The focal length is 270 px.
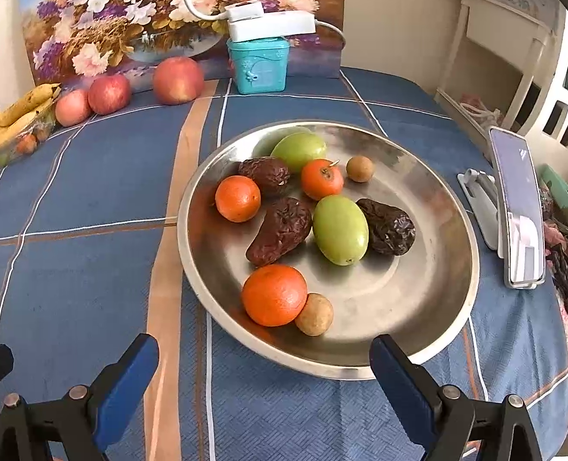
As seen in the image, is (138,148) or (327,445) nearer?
(327,445)

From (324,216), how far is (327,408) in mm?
122

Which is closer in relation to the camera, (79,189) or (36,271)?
(36,271)

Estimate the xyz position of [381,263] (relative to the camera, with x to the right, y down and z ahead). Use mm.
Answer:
(75, 23, 192)

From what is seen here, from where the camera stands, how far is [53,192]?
0.22 metres

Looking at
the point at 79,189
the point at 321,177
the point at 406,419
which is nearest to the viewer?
the point at 406,419

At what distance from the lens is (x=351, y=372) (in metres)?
0.12

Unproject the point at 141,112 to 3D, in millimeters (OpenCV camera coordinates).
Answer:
(-198, -177, 314)

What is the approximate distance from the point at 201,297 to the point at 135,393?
7.0 centimetres

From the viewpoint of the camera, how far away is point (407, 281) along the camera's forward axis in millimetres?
183

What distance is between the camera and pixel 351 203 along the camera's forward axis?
7.01 inches

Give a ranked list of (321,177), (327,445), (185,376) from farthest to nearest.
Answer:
(321,177) > (185,376) > (327,445)

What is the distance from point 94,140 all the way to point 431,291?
41.6cm

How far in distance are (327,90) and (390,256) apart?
28.7 cm

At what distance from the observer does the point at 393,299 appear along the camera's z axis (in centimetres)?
17.4

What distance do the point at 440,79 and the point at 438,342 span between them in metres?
0.58

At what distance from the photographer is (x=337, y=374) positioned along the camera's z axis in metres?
0.11

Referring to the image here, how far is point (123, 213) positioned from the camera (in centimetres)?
20.8

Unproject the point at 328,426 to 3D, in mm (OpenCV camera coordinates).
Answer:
(29, 113, 122)

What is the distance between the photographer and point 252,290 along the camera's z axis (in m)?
0.15

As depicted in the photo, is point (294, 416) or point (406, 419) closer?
point (406, 419)

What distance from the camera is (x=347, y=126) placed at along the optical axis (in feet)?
0.80

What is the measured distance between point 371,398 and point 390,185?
0.19 m
